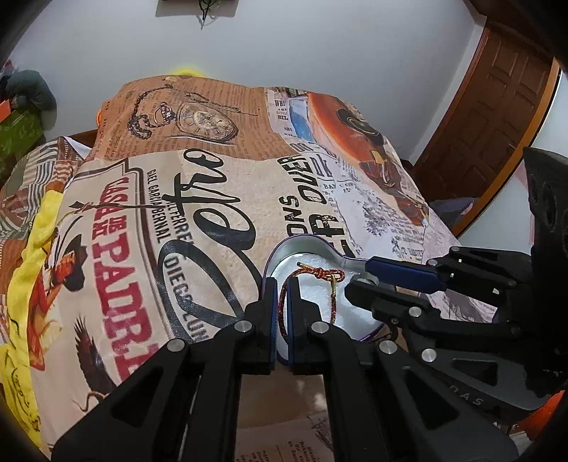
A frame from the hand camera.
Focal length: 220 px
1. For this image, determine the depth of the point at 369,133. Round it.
Around 55 cm
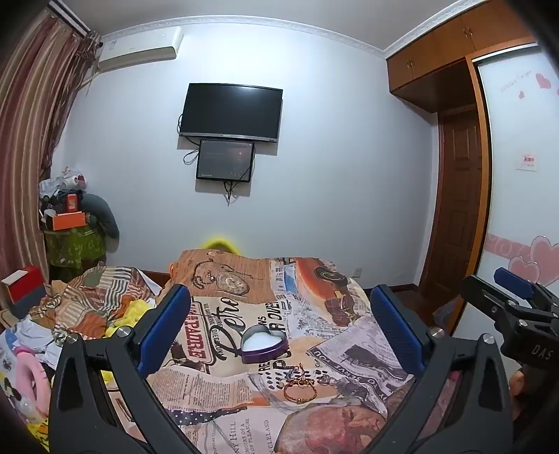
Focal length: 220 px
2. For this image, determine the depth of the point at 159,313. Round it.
Around 8 cm
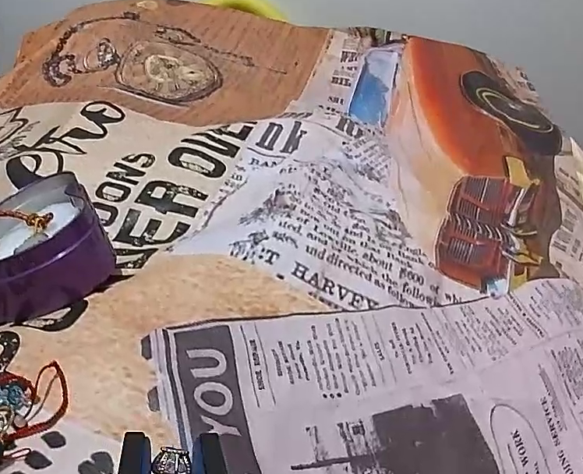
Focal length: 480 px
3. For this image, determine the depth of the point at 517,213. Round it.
Around 45 cm
